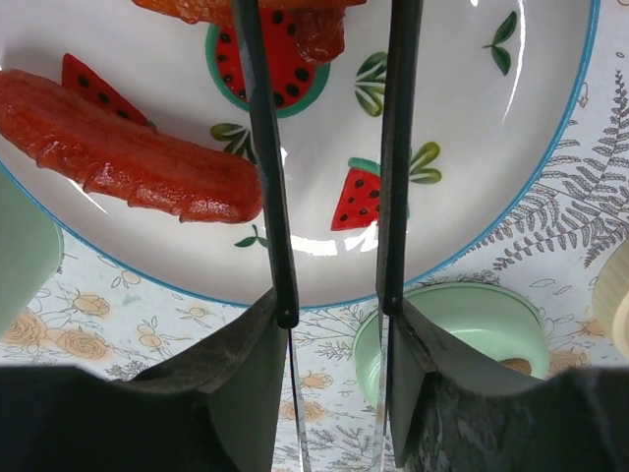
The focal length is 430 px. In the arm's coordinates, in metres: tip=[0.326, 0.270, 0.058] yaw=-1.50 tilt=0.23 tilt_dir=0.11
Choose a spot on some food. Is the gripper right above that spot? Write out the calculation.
Food: at (134, 164)
Where the gripper would land: (335, 221)
Offset right in the image: about -0.067 m
Offset up in the image: about 0.040 m
Image right, in the arm's axes = (cos(yaw), sin(yaw)) = (cos(-1.50), sin(-1.50)) = (0.071, -0.997)
Image up, in the arm's axes = (-sin(yaw), cos(yaw)) = (0.997, 0.071)
Move = offset right * image right + offset up * image up = -0.067 * (0.071, -0.997) + 0.040 * (0.997, 0.071) = (0.035, 0.070) m
New position = tip + move = (0.326, 0.270) + (0.035, 0.070) = (0.361, 0.340) m
Length of the move = sqrt(0.035^2 + 0.070^2) = 0.078 m
Lined up (within 0.02 m)? 0.078 >= 0.02, so no
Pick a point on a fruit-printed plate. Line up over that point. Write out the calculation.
Fruit-printed plate: at (504, 48)
Where the gripper would land: (335, 221)
Offset right in the image: about 0.056 m
Offset up in the image: about 0.070 m
Image right, in the arm's axes = (cos(yaw), sin(yaw)) = (cos(-1.50), sin(-1.50)) = (0.071, -0.997)
Image up, in the arm's axes = (-sin(yaw), cos(yaw)) = (0.997, 0.071)
Move = offset right * image right + offset up * image up = 0.056 * (0.071, -0.997) + 0.070 * (0.997, 0.071) = (0.074, -0.051) m
New position = tip + move = (0.326, 0.270) + (0.074, -0.051) = (0.400, 0.219) m
Length of the move = sqrt(0.074^2 + (-0.051)^2) = 0.090 m
Lined up to begin with (within 0.02 m)? 0.090 >= 0.02, so no
